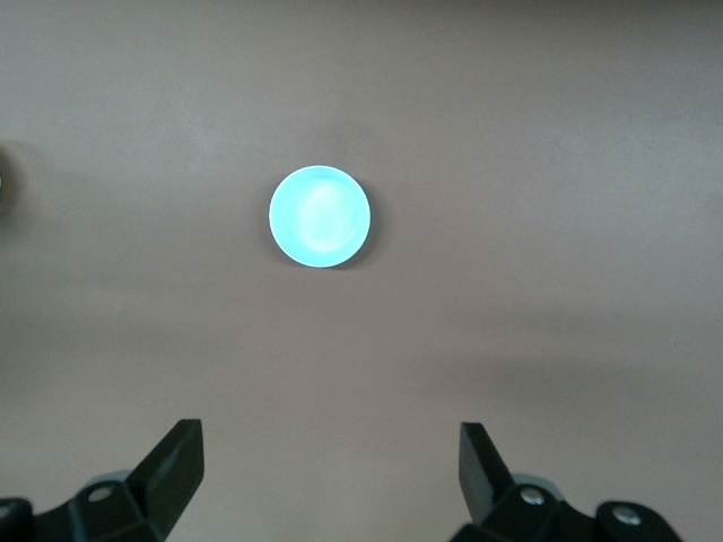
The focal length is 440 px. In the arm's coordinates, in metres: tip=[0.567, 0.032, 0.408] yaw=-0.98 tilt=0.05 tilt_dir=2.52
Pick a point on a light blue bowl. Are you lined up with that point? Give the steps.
Light blue bowl: pixel (320, 215)
Spot straight below the gripper: (369, 276)
Offset right in the image: about -0.060 m
Offset up in the image: about 0.080 m
Image right, in the arm's axes = (cos(yaw), sin(yaw)) = (cos(-0.98), sin(-0.98)) = (0.557, -0.830)
Image up, in the arm's axes = (-sin(yaw), cos(yaw)) = (0.830, 0.557)
Move = offset right * image right + offset up * image up = -0.060 * (0.557, -0.830) + 0.080 * (0.830, 0.557) = (0.033, 0.094) m
Goal = tip + move = (0.567, 0.032) + (0.033, 0.094) = (0.600, 0.126) m
Distance to move = sqrt(0.033^2 + 0.094^2) = 0.100 m
Lined up (within 0.02 m)? 0.100 >= 0.02, so no
